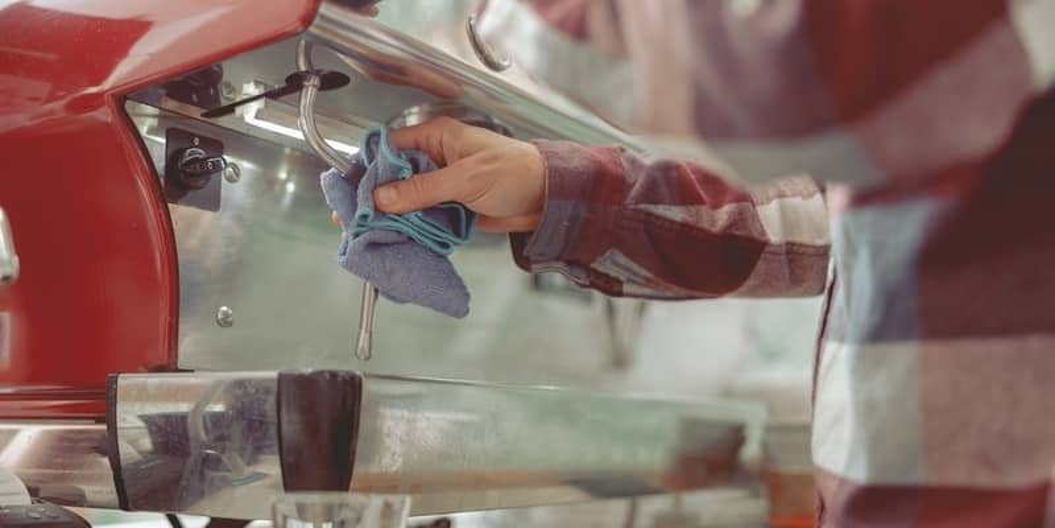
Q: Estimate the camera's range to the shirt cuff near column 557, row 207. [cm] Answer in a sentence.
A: From the viewpoint of this photo, the shirt cuff near column 557, row 207 is 111.4 cm away.
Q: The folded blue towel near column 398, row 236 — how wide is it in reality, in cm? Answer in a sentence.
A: A grasp on the folded blue towel near column 398, row 236 requires a jaw opening of about 8.7 cm.
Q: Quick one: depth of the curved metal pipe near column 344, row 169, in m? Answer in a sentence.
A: Seen from the camera, the curved metal pipe near column 344, row 169 lies at a depth of 1.081 m.
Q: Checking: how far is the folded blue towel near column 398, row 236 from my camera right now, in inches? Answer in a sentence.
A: The folded blue towel near column 398, row 236 sits 41.9 in from the camera.
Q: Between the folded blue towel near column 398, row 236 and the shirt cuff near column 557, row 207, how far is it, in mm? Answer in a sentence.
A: The direct distance between the shirt cuff near column 557, row 207 and the folded blue towel near column 398, row 236 works out to 117 mm.
